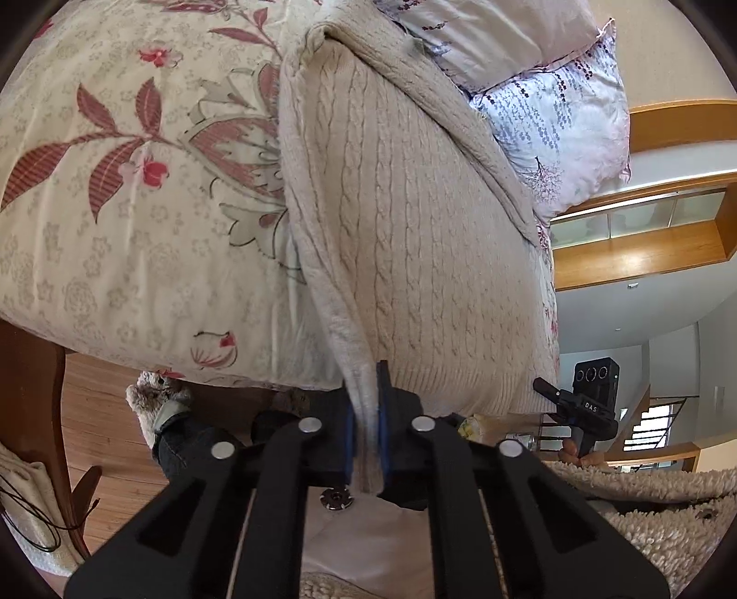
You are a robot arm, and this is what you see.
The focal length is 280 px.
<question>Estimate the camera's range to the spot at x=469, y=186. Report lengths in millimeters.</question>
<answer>264mm</answer>
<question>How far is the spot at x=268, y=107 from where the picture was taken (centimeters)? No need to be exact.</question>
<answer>12cm</answer>
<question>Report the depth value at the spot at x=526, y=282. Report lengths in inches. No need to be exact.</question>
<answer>15in</answer>
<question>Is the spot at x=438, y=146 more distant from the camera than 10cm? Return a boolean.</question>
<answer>true</answer>
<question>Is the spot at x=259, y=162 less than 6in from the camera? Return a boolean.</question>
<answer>true</answer>
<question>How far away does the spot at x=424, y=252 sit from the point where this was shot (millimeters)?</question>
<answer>181mm</answer>
